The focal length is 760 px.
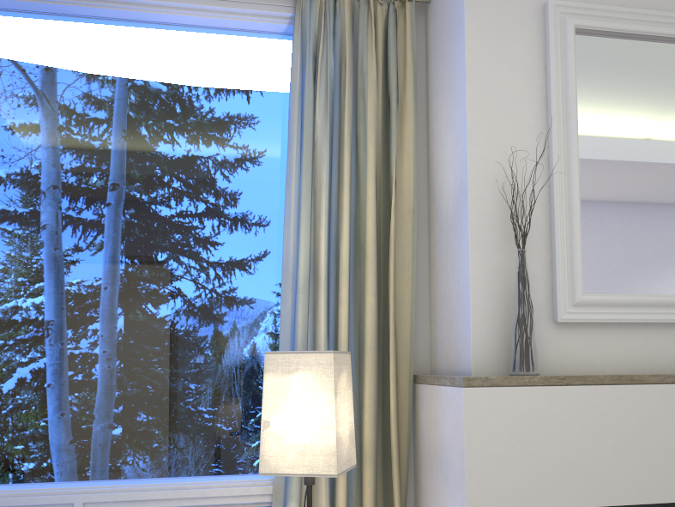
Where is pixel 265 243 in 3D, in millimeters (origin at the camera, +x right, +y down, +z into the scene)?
(-233, -32, 2487)

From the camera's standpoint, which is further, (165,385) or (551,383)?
(165,385)

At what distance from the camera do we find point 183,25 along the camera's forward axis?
2542 millimetres

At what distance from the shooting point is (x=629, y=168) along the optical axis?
2.23 m

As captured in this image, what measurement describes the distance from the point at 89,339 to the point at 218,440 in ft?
1.65

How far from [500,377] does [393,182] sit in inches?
29.3

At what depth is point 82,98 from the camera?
8.04ft

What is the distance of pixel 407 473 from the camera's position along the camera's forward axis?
234 cm

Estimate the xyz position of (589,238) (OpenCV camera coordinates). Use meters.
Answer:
(0.73, -0.04, 2.17)

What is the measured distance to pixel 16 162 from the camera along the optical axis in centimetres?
239

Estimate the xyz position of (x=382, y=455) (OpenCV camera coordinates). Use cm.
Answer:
(14, 63, 232)

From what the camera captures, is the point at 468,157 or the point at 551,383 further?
the point at 468,157

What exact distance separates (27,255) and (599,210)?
1.71 metres

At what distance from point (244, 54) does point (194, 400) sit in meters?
1.14

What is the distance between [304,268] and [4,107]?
1040 millimetres

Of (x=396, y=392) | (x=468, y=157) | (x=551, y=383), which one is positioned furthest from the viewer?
(x=396, y=392)

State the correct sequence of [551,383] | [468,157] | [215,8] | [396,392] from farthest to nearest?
1. [215,8]
2. [396,392]
3. [468,157]
4. [551,383]

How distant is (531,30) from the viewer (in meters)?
2.25

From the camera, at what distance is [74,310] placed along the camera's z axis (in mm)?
2352

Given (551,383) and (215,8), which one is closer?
(551,383)

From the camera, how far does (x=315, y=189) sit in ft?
7.84

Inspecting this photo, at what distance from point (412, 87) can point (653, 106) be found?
744 millimetres

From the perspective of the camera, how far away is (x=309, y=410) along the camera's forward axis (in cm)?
193
